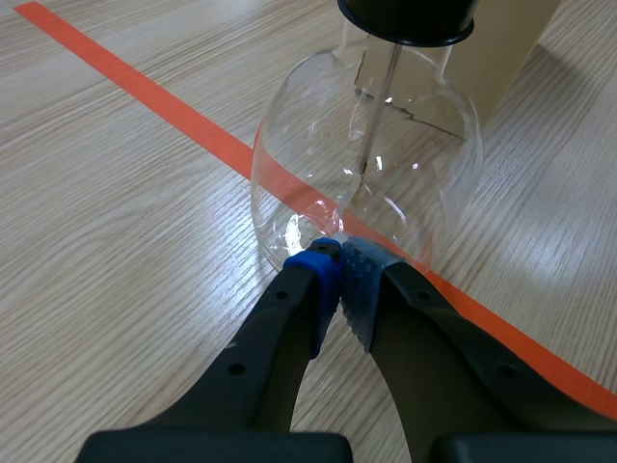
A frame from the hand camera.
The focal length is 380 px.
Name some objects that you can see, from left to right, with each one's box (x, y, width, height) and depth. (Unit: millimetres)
1. orange tape strip: [15, 2, 602, 418]; 246 mm
2. beige cardboard box: [357, 0, 203, 135]; 221 mm

